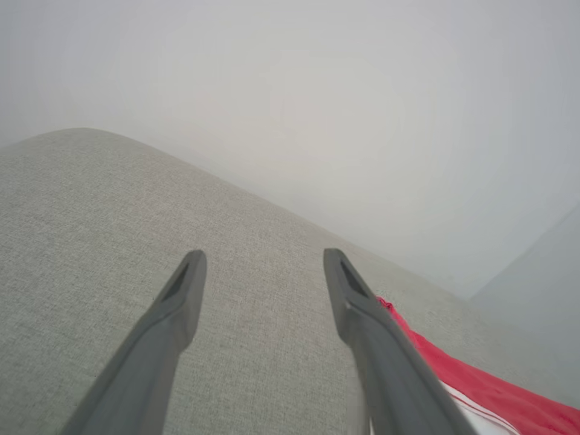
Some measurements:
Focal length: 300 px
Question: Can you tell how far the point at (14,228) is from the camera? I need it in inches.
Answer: Around 8.5 in.

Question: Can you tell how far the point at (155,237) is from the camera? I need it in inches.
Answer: Around 10.9 in.

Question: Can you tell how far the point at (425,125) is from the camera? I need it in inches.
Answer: Around 23.8 in.

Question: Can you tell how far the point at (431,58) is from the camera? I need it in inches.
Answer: Around 21.2 in.

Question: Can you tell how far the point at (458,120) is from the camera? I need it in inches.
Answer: Around 23.5 in.

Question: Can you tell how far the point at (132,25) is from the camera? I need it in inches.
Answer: Around 19.5 in.

